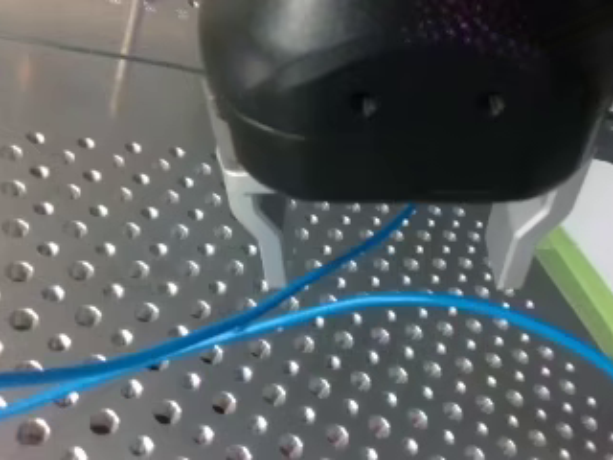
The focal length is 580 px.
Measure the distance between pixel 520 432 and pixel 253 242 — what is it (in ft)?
0.487

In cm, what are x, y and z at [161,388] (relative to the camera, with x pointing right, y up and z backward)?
(-5.0, -5.5, -20.6)

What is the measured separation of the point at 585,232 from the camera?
405mm

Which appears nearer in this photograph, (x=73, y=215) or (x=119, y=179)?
(x=73, y=215)

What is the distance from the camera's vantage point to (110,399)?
19.6 centimetres

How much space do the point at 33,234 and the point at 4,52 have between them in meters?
0.110

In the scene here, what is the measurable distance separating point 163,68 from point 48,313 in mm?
169

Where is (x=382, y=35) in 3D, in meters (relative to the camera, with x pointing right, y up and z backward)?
(0.009, 0.023, -0.070)

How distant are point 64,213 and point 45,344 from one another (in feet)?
0.194

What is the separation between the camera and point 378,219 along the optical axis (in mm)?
318

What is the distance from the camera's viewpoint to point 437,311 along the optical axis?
0.287 m

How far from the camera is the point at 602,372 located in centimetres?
30.8

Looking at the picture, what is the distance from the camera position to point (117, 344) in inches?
8.39

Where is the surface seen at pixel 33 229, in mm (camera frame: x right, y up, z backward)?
(-102, 0, -228)

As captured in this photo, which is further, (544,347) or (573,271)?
(573,271)

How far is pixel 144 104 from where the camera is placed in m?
0.302

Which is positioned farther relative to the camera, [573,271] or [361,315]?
[573,271]

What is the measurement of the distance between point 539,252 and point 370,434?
7.63 inches

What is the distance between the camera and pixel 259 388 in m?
0.220

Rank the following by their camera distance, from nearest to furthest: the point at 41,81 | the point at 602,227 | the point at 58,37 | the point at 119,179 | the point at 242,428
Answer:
the point at 242,428
the point at 119,179
the point at 41,81
the point at 58,37
the point at 602,227

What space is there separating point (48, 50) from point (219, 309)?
0.534 ft

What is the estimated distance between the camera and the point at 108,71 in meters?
0.307

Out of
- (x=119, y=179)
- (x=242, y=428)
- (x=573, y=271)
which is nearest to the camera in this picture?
(x=242, y=428)
